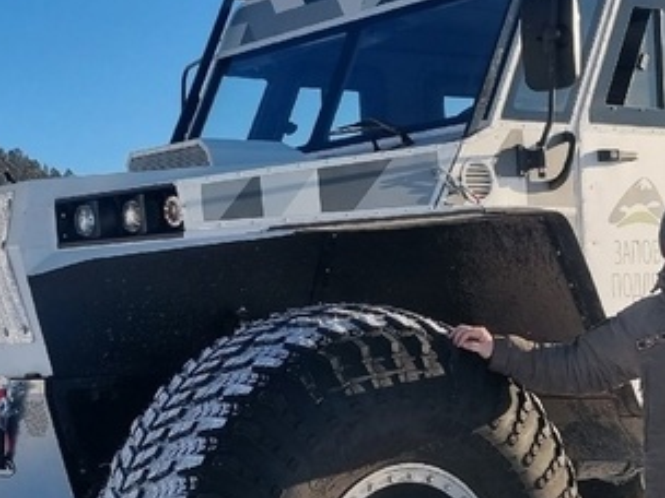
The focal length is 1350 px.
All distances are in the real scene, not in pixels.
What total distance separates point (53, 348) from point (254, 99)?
1.92 metres

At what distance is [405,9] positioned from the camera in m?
4.87

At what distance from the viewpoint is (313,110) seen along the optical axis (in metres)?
5.14

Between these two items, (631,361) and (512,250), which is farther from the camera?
(512,250)

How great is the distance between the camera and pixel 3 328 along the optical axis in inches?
155

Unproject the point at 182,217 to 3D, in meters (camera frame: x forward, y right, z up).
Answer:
(3.61, -0.39, 0.08)

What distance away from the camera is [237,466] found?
3.27 m

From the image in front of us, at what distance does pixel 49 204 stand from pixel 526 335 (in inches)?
64.2

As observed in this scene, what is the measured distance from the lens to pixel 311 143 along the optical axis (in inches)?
199

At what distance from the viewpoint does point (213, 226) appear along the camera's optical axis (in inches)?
144

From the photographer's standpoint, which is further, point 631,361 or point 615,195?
point 615,195

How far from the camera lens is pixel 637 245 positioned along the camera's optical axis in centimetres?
438

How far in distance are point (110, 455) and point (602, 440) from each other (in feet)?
5.38

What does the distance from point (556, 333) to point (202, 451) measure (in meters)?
1.60

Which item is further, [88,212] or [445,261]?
[445,261]

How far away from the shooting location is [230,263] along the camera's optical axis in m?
4.14

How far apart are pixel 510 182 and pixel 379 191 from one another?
0.47 metres

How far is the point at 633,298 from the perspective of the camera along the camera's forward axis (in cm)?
436

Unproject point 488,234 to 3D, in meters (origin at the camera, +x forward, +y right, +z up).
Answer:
(4.35, 0.51, 0.05)

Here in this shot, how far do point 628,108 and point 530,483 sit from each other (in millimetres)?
1459

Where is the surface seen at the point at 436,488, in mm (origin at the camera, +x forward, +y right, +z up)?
(3583, 279, -644)
